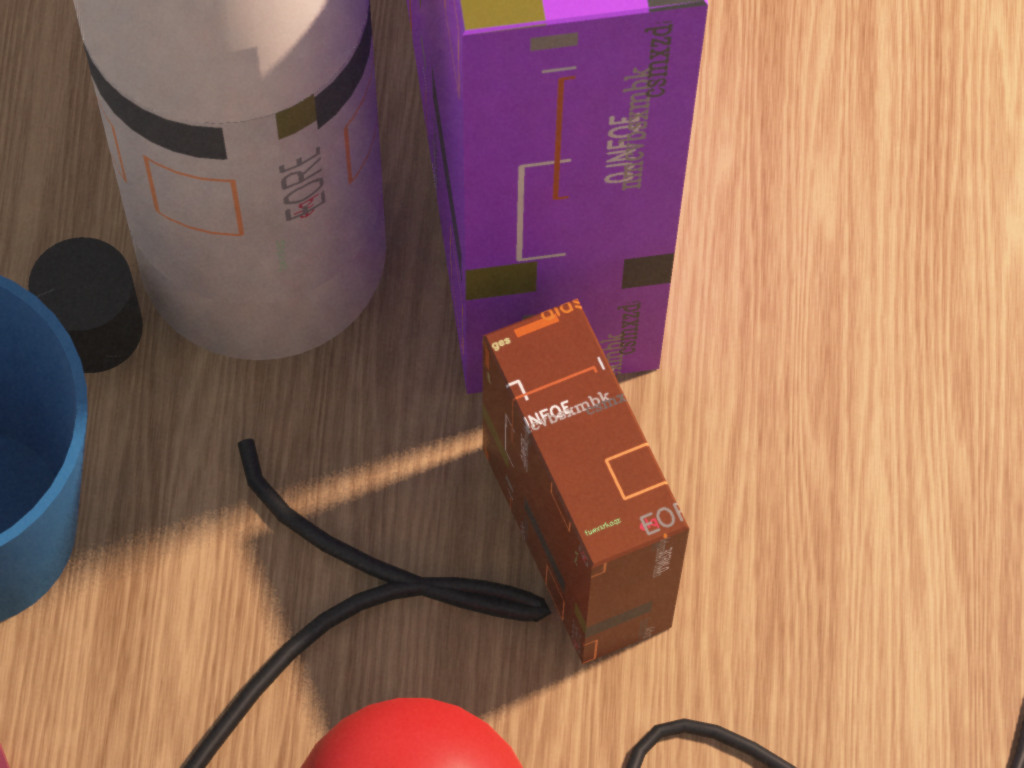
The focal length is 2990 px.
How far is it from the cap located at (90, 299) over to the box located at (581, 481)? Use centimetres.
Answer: 16.9 centimetres
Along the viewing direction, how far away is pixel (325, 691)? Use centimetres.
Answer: 85.9 centimetres
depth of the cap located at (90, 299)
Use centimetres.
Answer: 87.3 centimetres
